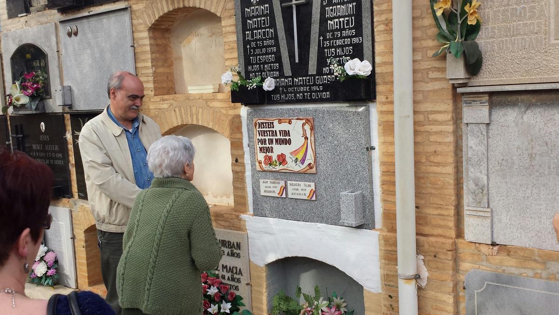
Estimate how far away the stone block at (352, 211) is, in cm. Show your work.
Opposite edges: (352, 190), (352, 227)
Real size ≈ 28.5 cm
Apparent size = 227 − 190 = 37 px
Focal length ≈ 620 px
Depth = focal length × real size / apparent size = 620 × 28.5 / 37 = 477.6 cm
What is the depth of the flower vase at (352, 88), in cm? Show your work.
Opposite edges: (330, 90), (375, 89)
Real size ≈ 34.2 cm
Apparent size = √((375 − 330)² + (90 − 89)²) = 45 px
Depth = focal length × real size / apparent size = 620 × 34.2 / 45 = 471.2 cm
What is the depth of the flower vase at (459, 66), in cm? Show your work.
Opposite edges: (450, 53), (450, 83)
Real size ≈ 19.6 cm
Apparent size = 83 − 53 = 30 px
Depth = focal length × real size / apparent size = 620 × 19.6 / 30 = 405.1 cm
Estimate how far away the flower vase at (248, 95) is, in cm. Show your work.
Opposite edges: (230, 95), (265, 95)
Real size ≈ 30.3 cm
Apparent size = 265 − 230 = 35 px
Depth = focal length × real size / apparent size = 620 × 30.3 / 35 = 536.7 cm
